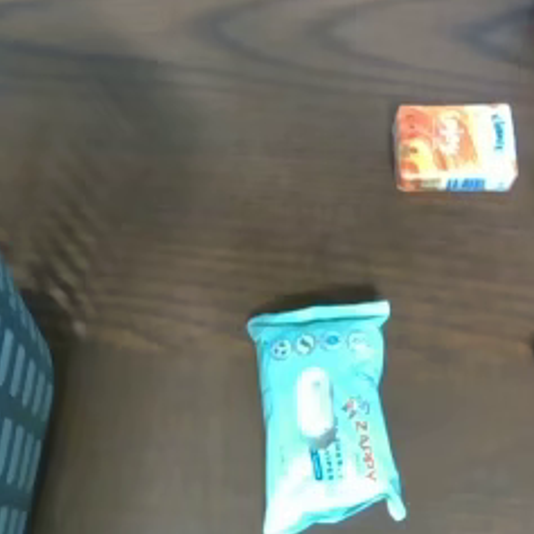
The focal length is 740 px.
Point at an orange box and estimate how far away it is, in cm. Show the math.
Pixel: (458, 136)
Edge pixels: (395, 147), (514, 147)
Apparent size = 514 − 395 = 119 px
Real size ≈ 7.6 cm
Depth = focal length × real size / apparent size = 740 × 7.6 / 119 = 47.3 cm
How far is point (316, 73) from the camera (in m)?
0.536
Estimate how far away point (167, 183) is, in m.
0.507
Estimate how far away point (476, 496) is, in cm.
41.5
